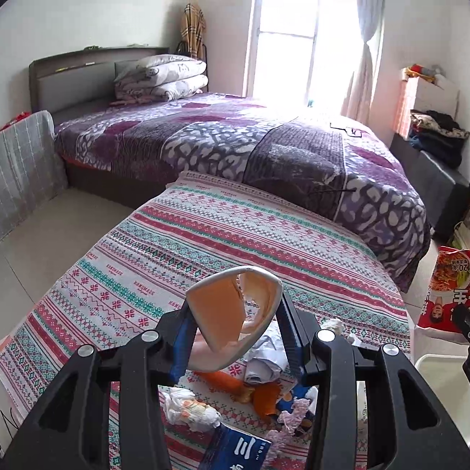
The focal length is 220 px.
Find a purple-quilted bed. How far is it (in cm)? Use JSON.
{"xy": [278, 152], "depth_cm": 56.9}
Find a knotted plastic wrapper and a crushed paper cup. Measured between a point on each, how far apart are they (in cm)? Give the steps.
Knotted plastic wrapper: pixel (188, 411), depth ≈ 17.4 cm
Crushed paper cup: pixel (231, 307), depth ≈ 10.1 cm
Difference across the image ≈ 15.2 cm
Depth difference = 17.4 - 10.1 = 7.3 cm
Distance = √(difference across the image² + depth difference²) = √(15.2² + 7.3²) = 16.9 cm
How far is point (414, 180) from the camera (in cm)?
126.2
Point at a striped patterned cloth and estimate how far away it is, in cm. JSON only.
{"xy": [206, 245], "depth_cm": 40.3}
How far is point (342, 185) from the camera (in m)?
0.510
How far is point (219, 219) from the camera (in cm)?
45.1
